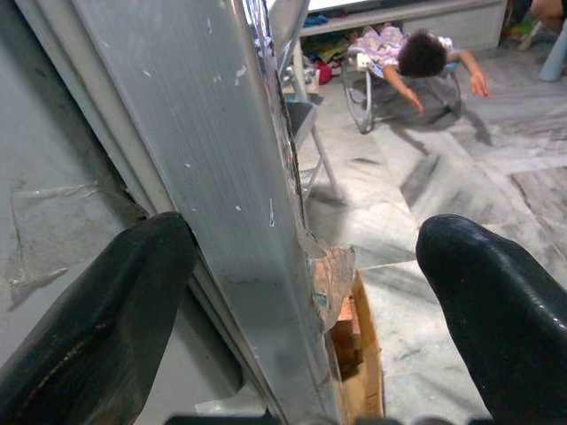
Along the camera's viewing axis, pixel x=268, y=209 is one hundred nine millimetres out.
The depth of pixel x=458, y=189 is one thousand one hundred nineteen millimetres.
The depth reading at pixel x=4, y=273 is one hundred two millimetres.
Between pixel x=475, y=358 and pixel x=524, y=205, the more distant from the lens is pixel x=524, y=205.
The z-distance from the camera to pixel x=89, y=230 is one hundred three millimetres.
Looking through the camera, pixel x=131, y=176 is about ninety-three millimetres away.
